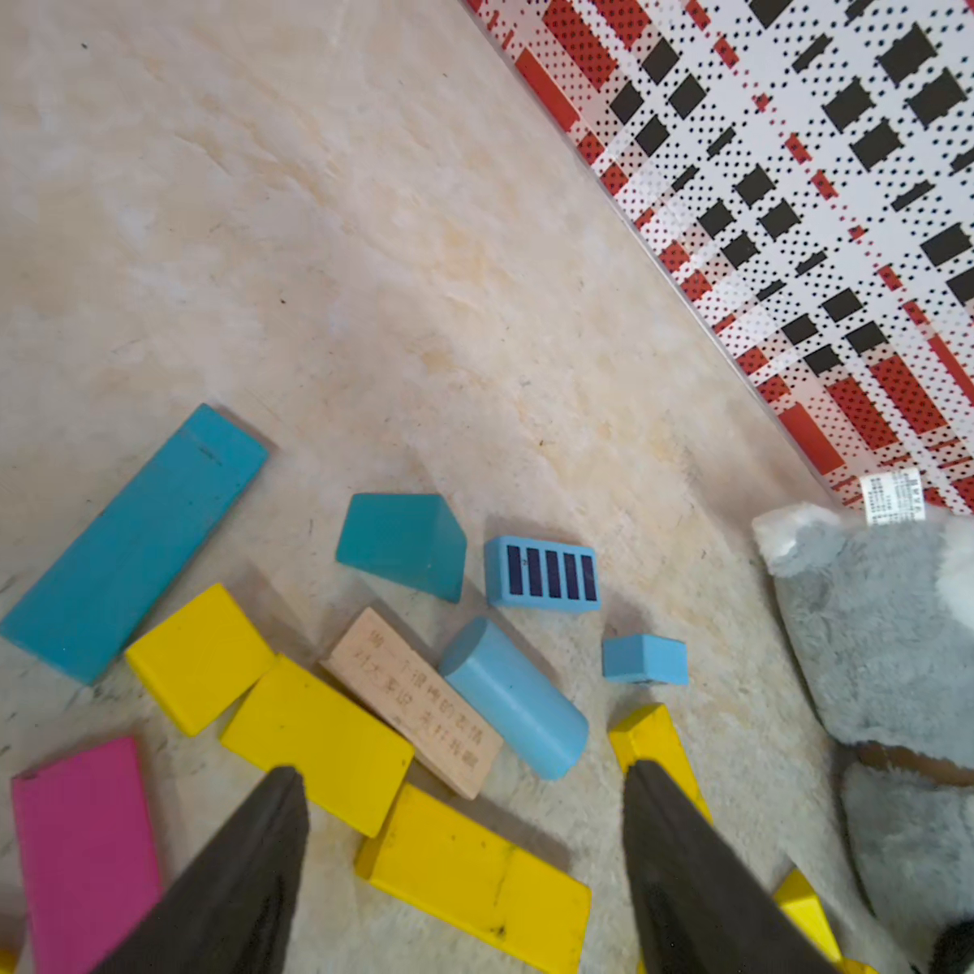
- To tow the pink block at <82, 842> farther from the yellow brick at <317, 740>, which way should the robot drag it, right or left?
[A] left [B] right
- A
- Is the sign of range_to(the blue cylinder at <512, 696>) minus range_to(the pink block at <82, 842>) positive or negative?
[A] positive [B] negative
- A
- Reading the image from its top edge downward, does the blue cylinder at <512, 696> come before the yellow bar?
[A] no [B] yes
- B
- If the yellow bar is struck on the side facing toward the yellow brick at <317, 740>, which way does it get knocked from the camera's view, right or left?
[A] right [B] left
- A
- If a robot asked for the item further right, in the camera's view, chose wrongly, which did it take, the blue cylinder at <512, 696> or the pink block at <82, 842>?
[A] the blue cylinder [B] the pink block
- B
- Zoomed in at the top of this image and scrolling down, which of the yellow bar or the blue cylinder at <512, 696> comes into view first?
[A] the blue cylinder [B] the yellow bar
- A
